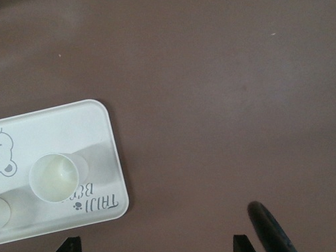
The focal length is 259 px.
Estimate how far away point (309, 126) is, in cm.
47.1
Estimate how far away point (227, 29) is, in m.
0.46
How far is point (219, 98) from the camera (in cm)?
46.6
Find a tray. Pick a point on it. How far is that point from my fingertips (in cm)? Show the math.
Where the fingertips would meet: pixel (156, 239), depth: about 16.4 cm
Tray: pixel (95, 127), depth: about 46.3 cm
Ahead = object depth - fingertip depth = 46.3 - 16.4 = 29.9 cm
Right of the fingertips: about -12.9 cm
Down from the fingertips: about -9.2 cm
Straight-line distance = sqrt(ahead^2 + right^2 + down^2) = sqrt(29.9^2 + (-12.9)^2 + (-9.2)^2) = 33.8 cm
